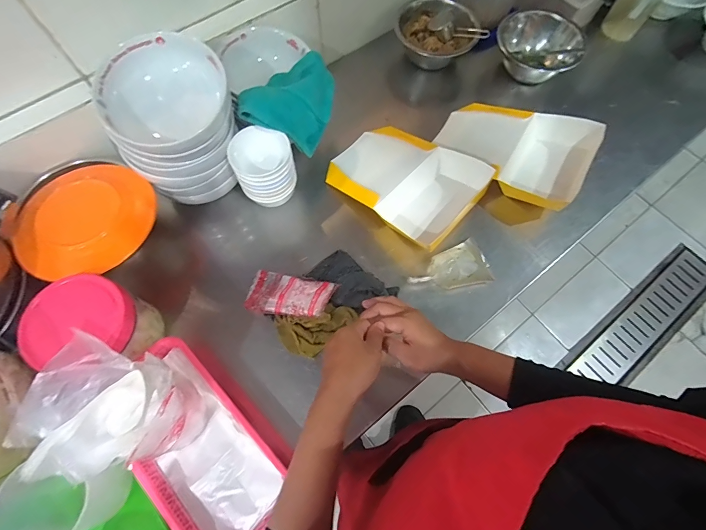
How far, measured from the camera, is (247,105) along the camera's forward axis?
0.514m

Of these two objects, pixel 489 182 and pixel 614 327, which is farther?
pixel 614 327

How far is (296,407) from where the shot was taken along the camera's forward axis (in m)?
0.515

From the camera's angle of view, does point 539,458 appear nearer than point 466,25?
Yes

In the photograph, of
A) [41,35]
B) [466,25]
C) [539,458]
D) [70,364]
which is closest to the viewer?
[539,458]

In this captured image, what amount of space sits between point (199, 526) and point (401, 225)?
51.2 centimetres

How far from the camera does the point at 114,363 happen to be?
37.5 centimetres

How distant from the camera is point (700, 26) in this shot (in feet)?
2.359

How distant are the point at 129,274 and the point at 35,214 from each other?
0.496ft

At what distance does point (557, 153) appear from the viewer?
0.653 meters

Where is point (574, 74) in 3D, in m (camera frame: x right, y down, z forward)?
(0.449, -0.386, 0.723)

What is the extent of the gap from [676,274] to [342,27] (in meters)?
1.506

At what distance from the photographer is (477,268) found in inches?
22.14

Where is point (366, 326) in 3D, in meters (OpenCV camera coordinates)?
(0.017, 0.075, 0.439)

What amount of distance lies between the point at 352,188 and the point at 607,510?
525 millimetres

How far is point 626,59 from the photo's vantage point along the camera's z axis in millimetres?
764

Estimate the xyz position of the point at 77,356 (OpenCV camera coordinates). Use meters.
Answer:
(-0.283, 0.094, 0.365)

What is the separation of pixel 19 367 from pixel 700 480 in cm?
61.7

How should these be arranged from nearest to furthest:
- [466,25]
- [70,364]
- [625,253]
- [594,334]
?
[70,364] < [466,25] < [594,334] < [625,253]

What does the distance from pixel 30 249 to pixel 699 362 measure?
1.868 m

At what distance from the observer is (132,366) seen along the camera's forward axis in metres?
0.383

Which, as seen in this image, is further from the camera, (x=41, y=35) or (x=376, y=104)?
(x=376, y=104)

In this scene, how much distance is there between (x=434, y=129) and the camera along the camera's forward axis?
0.747 m
